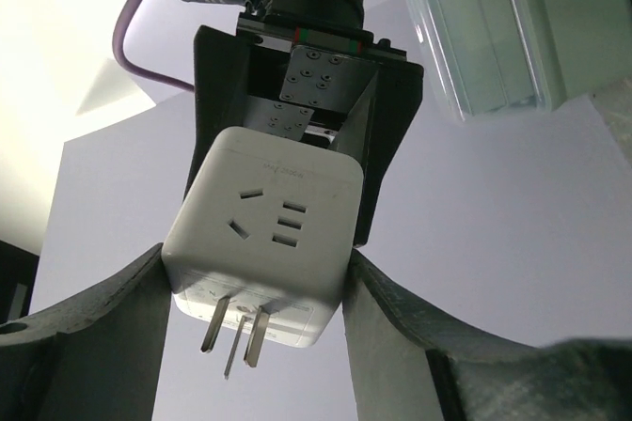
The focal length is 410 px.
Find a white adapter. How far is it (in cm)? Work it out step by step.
Location: (256, 251)
Opposite edges: (169, 234), (343, 280)
Size in pixels = √((343 - 169)² + (280 - 234)²) = 180 px
Actual size ≈ 5.4 cm
Distance = focal length · actual size / size in pixels = 410 · 5.4 / 180 = 12.3 cm
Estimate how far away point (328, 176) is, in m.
0.135
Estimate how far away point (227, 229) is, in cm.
12.3
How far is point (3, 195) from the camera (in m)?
1.719
